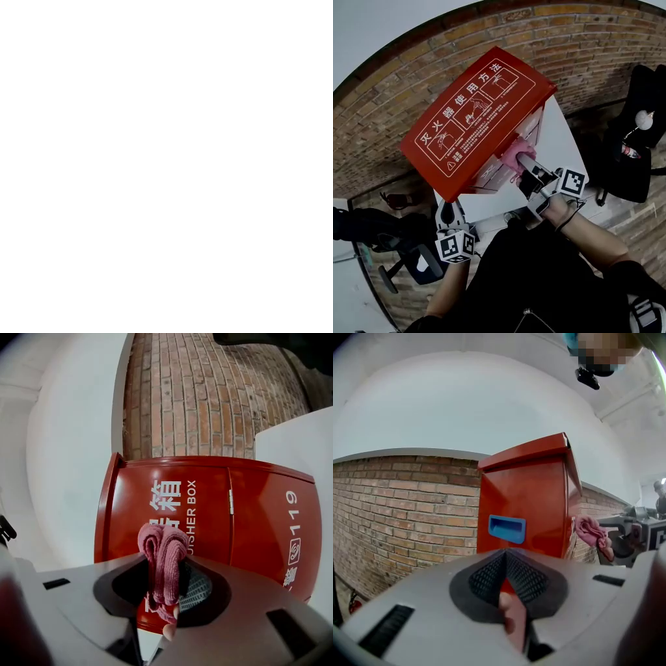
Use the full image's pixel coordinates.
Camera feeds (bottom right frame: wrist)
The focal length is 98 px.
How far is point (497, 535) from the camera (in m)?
0.166
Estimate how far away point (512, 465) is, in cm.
16.2
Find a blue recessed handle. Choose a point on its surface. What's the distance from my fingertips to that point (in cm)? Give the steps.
Where the fingertips would meet: at (511, 544), depth: about 11.0 cm
Blue recessed handle: at (506, 527), depth: about 16.1 cm
Forward = object depth - fingertip depth = 16.1 - 11.0 = 5.1 cm
Right of the fingertips: about -0.4 cm
Down from the fingertips: about -0.7 cm
Straight-line distance = sqrt(forward^2 + right^2 + down^2) = sqrt(5.1^2 + (-0.4)^2 + (-0.7)^2) = 5.2 cm
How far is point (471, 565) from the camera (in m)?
0.072
